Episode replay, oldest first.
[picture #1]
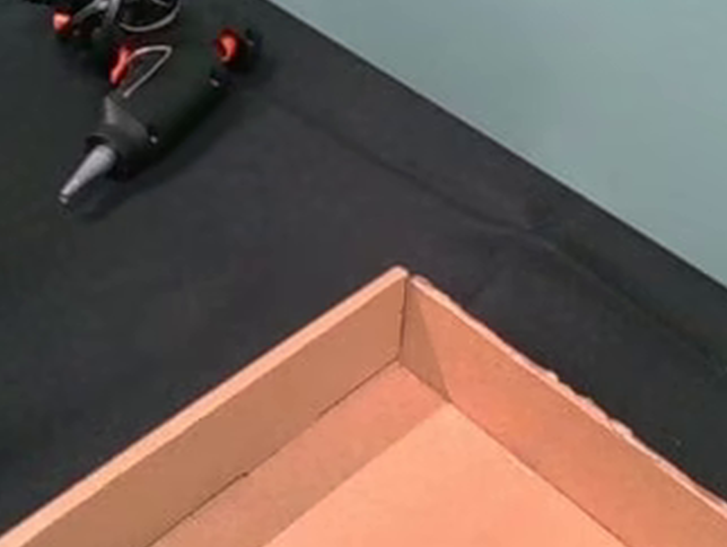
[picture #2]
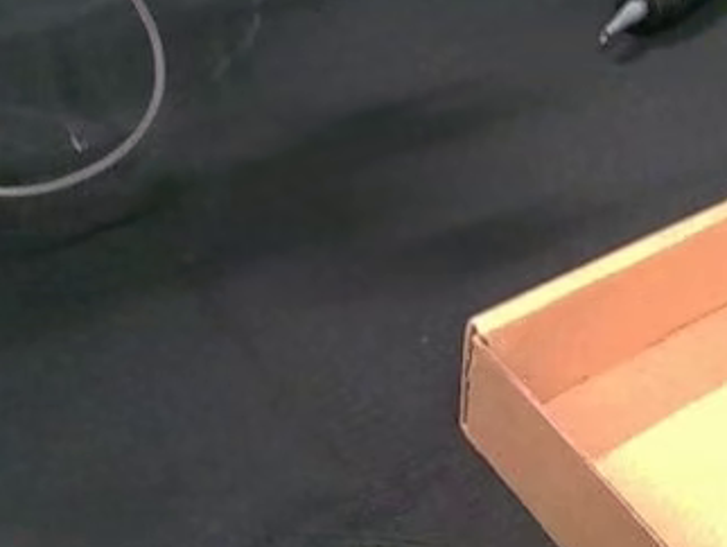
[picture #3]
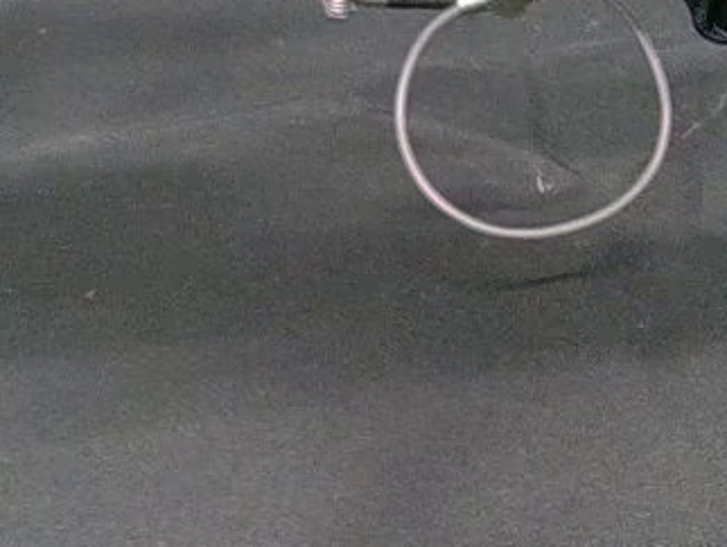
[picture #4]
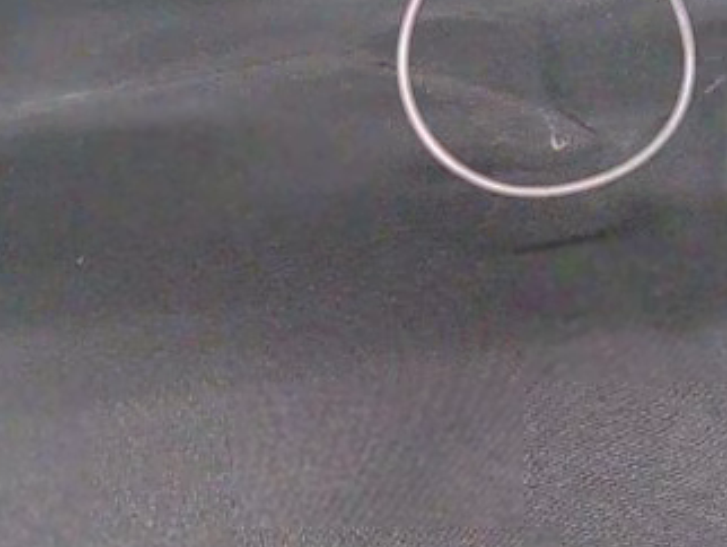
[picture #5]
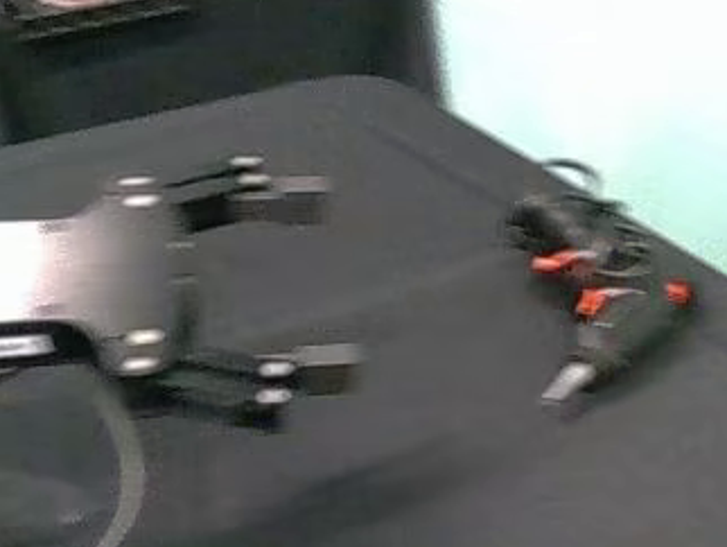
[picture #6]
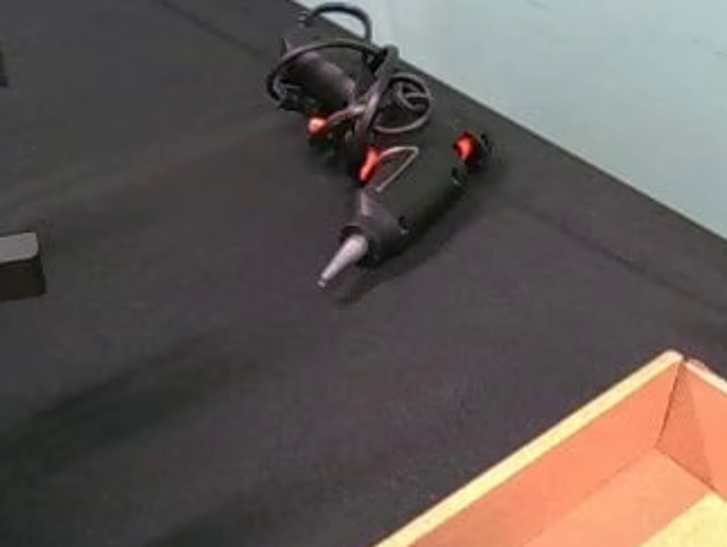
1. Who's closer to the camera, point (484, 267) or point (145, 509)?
point (145, 509)
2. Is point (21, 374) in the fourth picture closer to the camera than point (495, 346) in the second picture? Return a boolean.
false
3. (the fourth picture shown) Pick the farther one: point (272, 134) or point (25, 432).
point (272, 134)
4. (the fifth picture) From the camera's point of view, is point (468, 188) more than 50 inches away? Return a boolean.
false
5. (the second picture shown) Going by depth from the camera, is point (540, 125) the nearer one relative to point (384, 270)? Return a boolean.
false
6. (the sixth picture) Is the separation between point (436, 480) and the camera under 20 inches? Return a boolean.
true
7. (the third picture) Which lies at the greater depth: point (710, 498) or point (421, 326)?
point (421, 326)
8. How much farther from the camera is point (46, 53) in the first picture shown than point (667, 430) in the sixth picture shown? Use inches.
4.7 inches
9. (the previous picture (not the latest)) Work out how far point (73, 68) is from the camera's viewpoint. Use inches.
roughly 39.3 inches
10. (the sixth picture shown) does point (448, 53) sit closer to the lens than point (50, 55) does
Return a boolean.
false
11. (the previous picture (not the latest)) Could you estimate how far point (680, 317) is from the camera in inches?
roughly 17.7 inches
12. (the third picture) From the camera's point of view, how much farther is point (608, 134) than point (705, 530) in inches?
roughly 5.0 inches
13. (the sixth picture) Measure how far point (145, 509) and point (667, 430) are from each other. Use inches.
roughly 6.6 inches
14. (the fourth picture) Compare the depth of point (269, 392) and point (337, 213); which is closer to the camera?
point (269, 392)
